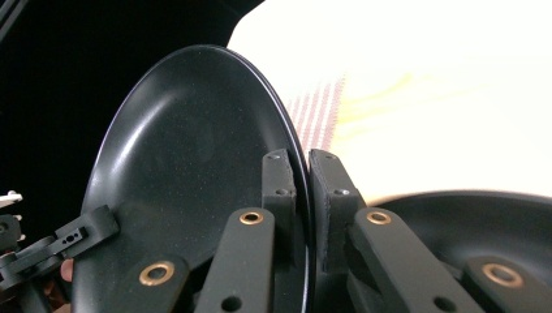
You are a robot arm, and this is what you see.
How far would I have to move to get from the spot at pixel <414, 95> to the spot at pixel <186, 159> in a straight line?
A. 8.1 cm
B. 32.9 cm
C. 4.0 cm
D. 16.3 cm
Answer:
D.
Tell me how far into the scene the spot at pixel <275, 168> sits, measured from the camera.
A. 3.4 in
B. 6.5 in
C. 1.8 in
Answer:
A.
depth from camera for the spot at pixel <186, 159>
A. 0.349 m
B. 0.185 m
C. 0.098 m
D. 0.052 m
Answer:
B.
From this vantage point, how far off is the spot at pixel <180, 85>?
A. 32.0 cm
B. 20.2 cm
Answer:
B.
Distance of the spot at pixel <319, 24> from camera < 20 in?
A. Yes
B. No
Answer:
A.
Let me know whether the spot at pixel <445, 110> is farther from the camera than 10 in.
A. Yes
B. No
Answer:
B.
